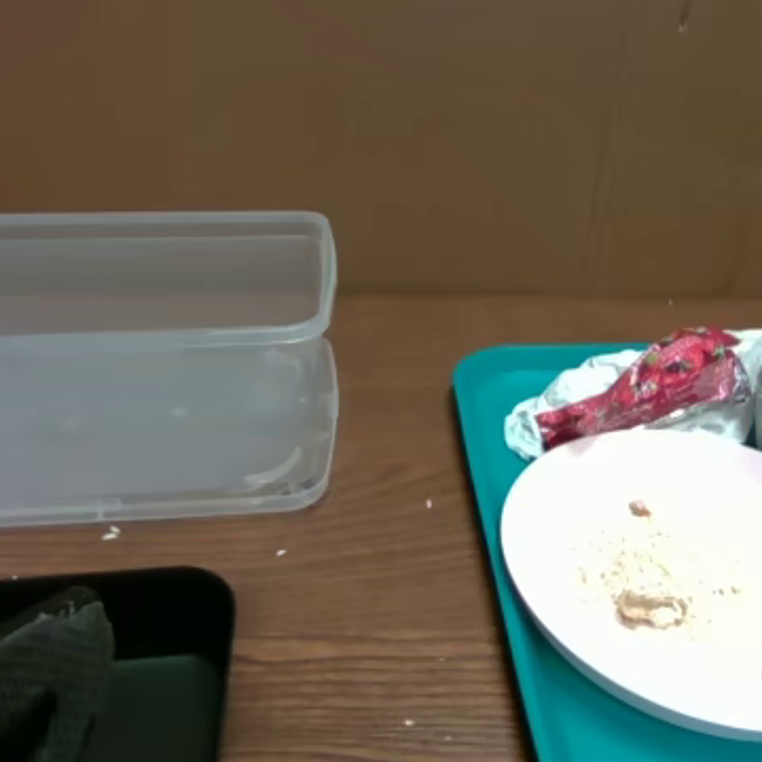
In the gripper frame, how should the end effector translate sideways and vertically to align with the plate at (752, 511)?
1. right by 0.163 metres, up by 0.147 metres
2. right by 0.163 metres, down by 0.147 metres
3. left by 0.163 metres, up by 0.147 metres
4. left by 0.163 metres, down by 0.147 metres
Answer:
2
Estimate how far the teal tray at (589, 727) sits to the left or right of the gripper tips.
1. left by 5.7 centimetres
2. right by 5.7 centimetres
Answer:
2
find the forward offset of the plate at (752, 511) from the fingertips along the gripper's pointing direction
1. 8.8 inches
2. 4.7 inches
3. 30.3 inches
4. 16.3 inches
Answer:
1
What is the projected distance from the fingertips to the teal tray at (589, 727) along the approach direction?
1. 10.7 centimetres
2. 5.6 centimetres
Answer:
1
